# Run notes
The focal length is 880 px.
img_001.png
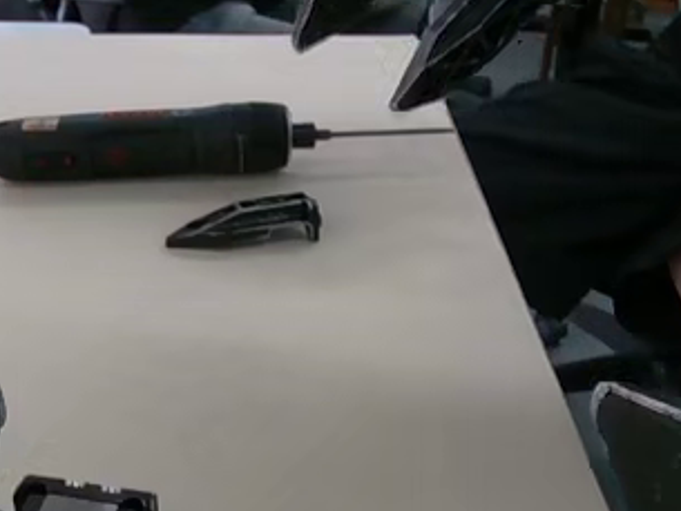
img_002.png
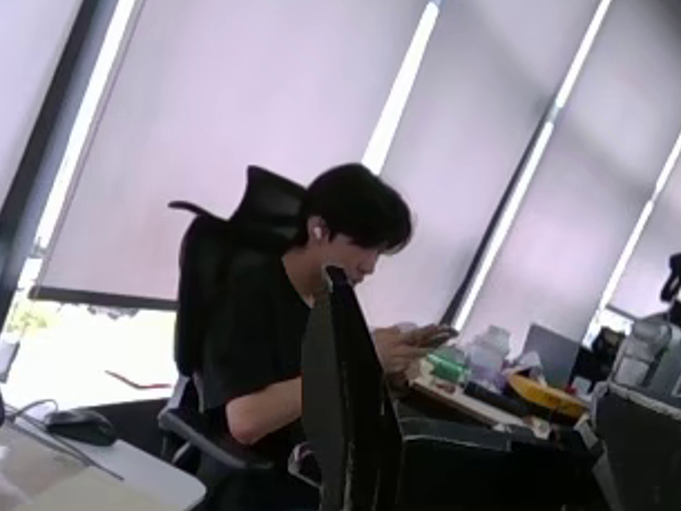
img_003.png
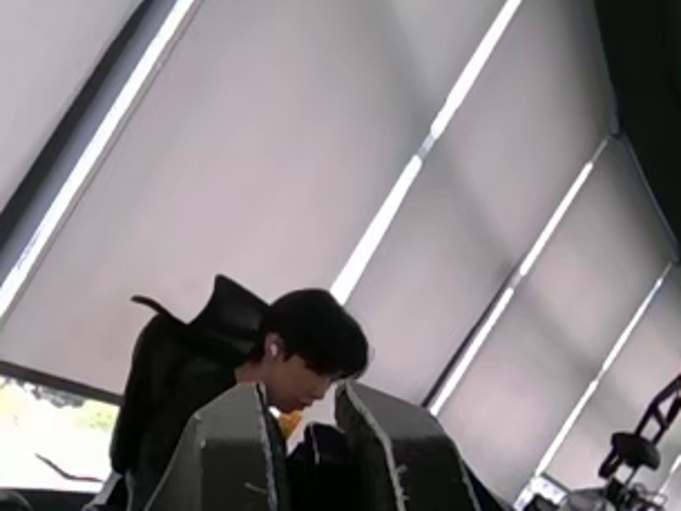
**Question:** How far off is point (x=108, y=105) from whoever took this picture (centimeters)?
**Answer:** around 155.8cm

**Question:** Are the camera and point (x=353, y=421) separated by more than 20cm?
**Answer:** no

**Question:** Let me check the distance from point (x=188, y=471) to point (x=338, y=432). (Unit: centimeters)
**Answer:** around 2.1cm

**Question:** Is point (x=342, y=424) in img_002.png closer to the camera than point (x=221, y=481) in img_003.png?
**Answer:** no

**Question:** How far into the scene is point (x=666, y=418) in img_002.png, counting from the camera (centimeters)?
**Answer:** around 9.3cm

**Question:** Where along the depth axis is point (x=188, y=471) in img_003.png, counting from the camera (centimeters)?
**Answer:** around 7.1cm

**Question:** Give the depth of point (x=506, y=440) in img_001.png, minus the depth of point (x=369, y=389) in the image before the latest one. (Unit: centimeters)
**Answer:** 14.8cm

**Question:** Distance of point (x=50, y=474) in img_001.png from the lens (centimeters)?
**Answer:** around 30.4cm

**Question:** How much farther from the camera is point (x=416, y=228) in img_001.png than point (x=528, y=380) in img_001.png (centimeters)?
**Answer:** around 10.0cm

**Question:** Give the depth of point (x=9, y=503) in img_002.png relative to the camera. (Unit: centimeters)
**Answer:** around 58.5cm

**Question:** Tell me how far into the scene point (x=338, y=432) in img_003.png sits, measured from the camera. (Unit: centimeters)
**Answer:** around 8.8cm

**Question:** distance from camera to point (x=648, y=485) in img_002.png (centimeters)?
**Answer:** around 9.6cm

